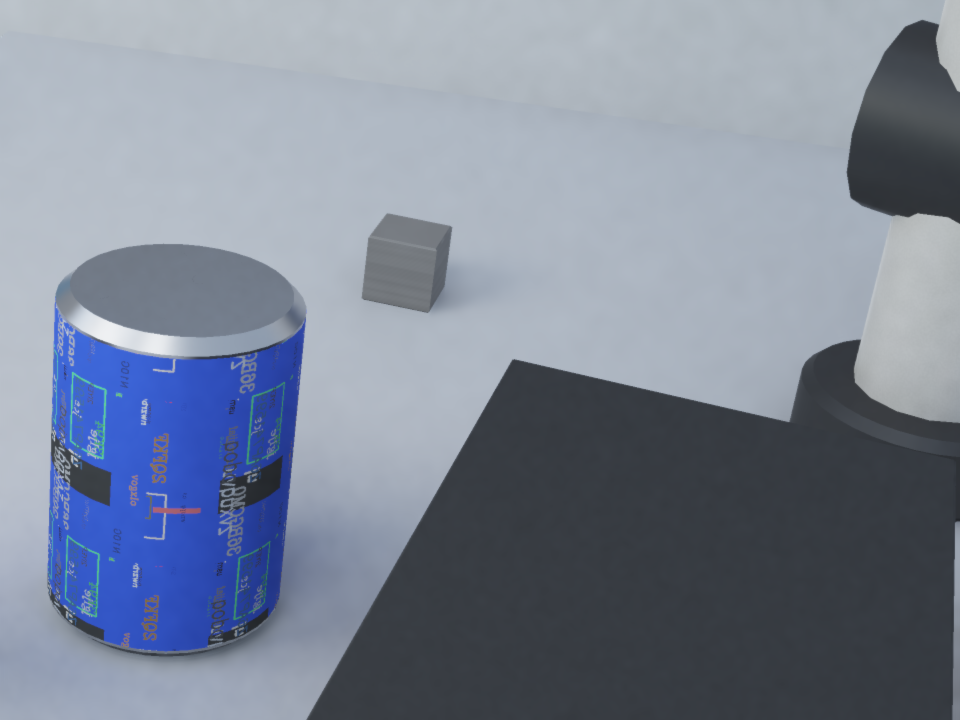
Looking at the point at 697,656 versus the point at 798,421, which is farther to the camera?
the point at 798,421

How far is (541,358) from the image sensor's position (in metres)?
0.770

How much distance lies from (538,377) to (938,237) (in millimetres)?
201

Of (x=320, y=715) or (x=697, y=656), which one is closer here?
(x=320, y=715)

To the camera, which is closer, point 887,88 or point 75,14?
point 887,88

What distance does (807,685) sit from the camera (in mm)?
411

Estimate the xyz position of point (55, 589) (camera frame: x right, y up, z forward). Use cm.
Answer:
(-13.2, -7.1, 55.0)

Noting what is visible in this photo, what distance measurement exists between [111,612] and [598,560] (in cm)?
16.8

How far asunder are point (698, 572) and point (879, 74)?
0.273 m

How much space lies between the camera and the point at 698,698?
401 millimetres

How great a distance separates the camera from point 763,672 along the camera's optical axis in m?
0.414

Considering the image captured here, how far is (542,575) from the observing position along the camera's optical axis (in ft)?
1.439

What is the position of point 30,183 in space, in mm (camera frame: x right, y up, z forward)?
(-222, 87, 872)

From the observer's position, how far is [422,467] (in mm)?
671

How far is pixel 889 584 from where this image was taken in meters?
0.456

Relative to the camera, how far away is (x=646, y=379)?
0.765 m

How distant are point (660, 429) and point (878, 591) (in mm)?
90
